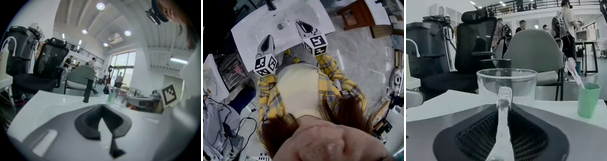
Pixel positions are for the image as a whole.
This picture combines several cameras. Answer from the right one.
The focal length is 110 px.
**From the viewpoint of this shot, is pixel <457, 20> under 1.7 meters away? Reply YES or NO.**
NO.

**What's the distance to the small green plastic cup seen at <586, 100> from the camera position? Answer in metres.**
0.3 meters.

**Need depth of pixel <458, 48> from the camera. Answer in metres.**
1.1 meters.

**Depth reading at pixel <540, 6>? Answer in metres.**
4.5 meters.

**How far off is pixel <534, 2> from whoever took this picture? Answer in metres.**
4.6 meters.

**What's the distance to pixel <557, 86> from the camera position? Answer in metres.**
1.0 meters.

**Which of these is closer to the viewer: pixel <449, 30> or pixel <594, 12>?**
Pixel <449, 30>.

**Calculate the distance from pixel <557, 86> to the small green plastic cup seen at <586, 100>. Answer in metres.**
0.8 meters.

